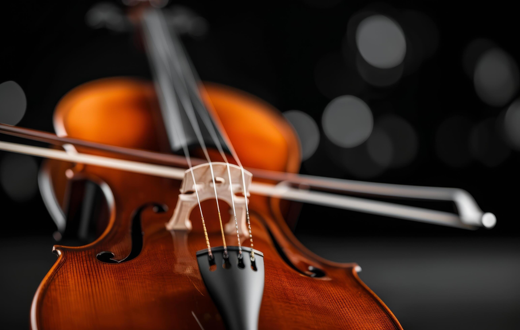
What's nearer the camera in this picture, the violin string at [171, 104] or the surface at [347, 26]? The violin string at [171, 104].
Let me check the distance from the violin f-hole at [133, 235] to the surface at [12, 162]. 22.1 cm.
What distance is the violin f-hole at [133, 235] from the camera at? 24.2 cm.
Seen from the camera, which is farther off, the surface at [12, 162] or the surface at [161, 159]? The surface at [12, 162].
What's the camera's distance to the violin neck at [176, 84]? 38.2 cm.
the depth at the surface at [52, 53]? 43.8 cm.
